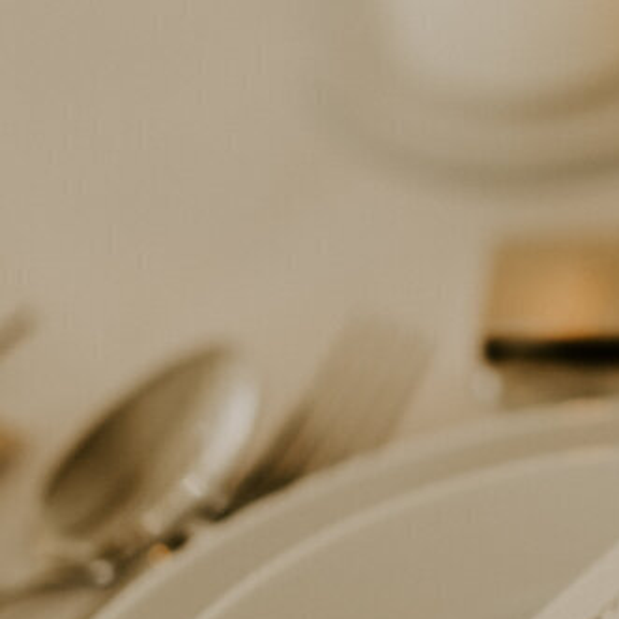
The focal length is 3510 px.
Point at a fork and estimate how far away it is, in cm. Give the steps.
Position in the image: (337, 408)
Opposite edges: (215, 517), (417, 330)
Span in pixels = sqrt((417 - 215)**2 + (517 - 330)**2) = 275 px
Real span ~ 6.0 cm
Depth = focal length * real span / span in pixels = 3510 * 6.0 / 275 = 76.6 cm
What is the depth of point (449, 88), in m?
0.874
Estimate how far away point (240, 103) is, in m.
0.877
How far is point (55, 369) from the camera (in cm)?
79.0
